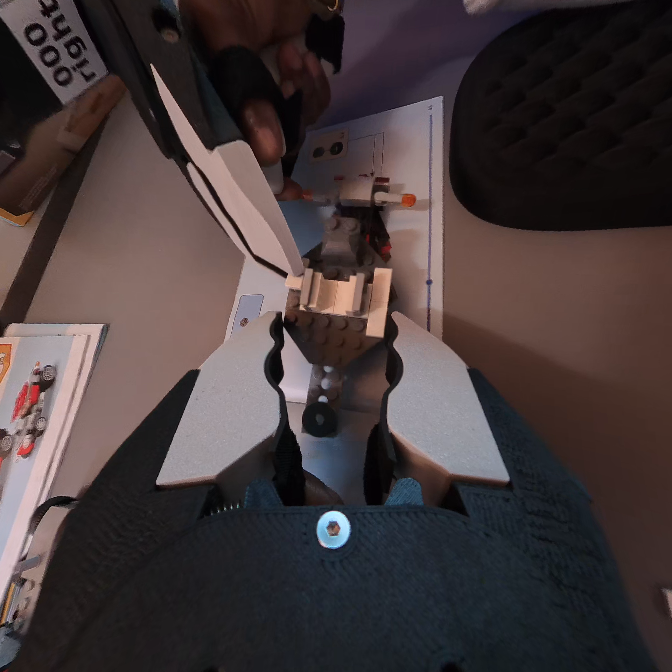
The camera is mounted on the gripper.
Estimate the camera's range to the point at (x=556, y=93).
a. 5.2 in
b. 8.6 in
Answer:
a
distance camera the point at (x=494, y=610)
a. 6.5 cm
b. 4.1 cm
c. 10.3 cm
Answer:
b
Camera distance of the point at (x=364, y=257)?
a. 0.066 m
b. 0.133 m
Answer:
b
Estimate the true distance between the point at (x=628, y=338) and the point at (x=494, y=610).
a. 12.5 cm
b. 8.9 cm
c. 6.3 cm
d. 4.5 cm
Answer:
a
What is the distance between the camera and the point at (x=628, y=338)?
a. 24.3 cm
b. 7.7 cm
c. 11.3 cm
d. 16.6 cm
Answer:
c
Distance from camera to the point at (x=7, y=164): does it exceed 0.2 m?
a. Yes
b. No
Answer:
a
